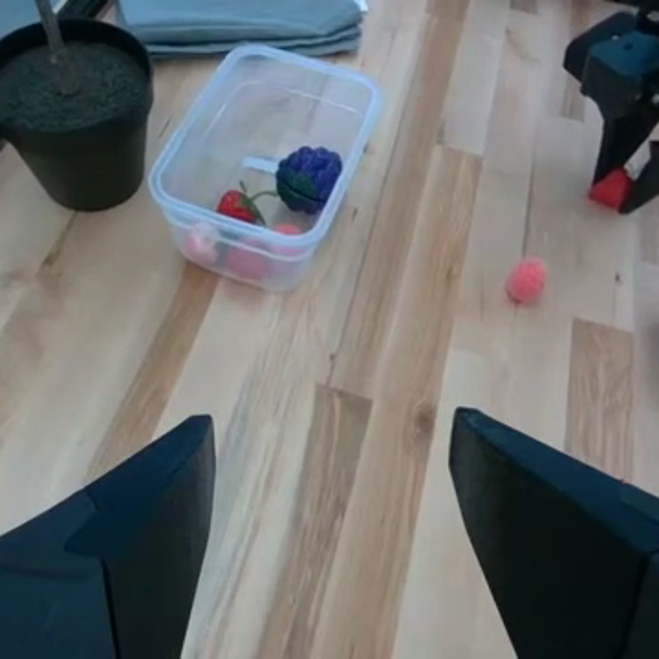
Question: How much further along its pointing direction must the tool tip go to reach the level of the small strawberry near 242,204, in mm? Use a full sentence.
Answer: The gripper's remaining advance to be level with the small strawberry near 242,204 is 353 mm.

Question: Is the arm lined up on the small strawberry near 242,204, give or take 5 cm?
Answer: yes

